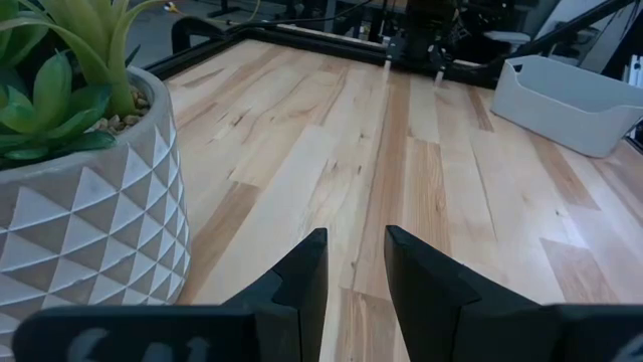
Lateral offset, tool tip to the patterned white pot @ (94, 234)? Left: 102 millimetres.
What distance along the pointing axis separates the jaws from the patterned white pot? 18 millimetres.
